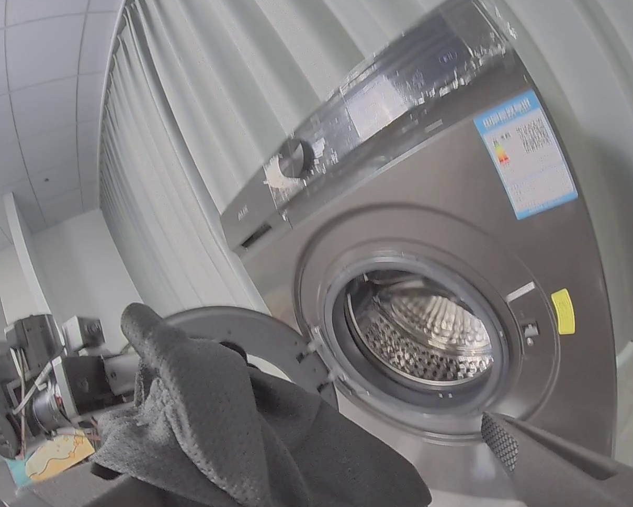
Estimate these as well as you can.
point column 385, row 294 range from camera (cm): 75.4
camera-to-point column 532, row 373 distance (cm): 27.3
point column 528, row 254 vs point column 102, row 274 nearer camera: point column 528, row 254
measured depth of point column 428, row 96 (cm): 24.5
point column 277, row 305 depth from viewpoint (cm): 58.7
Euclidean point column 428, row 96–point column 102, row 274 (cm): 451.7
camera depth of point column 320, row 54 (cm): 76.5
